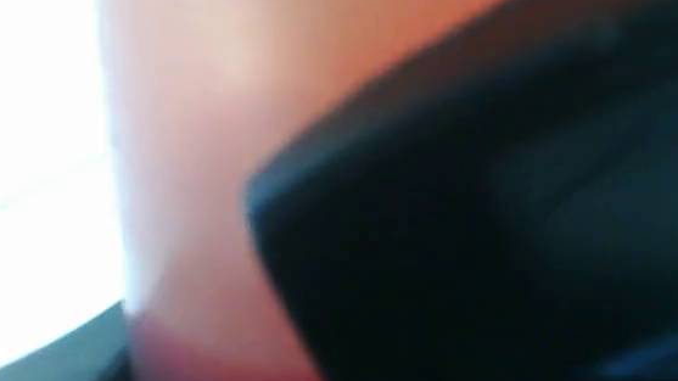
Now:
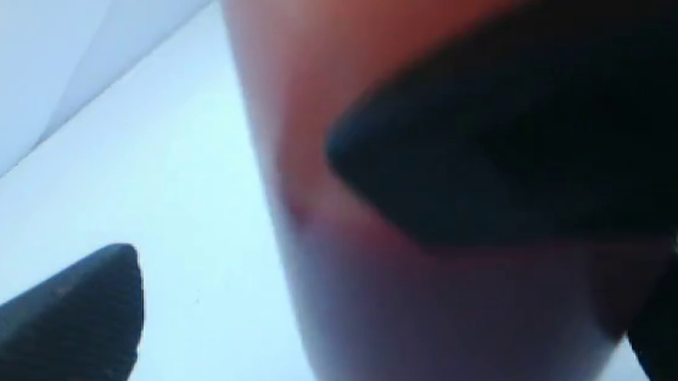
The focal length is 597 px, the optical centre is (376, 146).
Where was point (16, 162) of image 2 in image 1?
out of view
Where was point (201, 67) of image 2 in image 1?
[74, 236]
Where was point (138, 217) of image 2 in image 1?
out of view
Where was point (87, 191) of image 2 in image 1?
out of view
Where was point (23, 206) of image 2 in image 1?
out of view
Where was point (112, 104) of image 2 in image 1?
out of view
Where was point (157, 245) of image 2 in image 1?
out of view
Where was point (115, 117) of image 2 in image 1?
out of view
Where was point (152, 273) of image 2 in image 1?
out of view
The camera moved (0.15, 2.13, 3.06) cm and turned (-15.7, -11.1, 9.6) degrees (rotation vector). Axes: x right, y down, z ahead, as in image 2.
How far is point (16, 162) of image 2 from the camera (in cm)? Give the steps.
Match in image 1: out of view, so can't triangulate
Depth ≈ 37.8 cm
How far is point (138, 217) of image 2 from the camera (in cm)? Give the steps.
Match in image 1: out of view, so can't triangulate
Depth ≈ 29.0 cm
